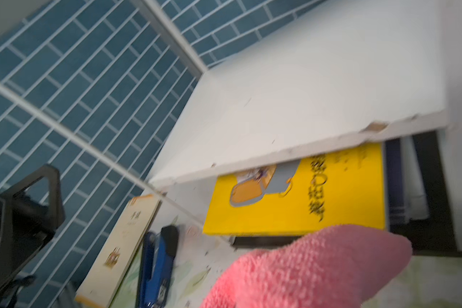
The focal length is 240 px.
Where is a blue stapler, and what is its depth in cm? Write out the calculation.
Location: (159, 245)
Edge pixels: (139, 268), (171, 273)
Size in pixels = √((171 - 139)² + (273 - 268)²) = 32 px
Actual size ≈ 5.6 cm
Distance = focal length · actual size / size in pixels = 240 · 5.6 / 32 = 42.0 cm
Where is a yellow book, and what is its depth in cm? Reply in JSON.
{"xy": [296, 197], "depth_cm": 24.3}
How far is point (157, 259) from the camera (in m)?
0.445
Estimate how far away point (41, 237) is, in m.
0.255
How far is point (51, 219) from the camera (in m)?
0.264
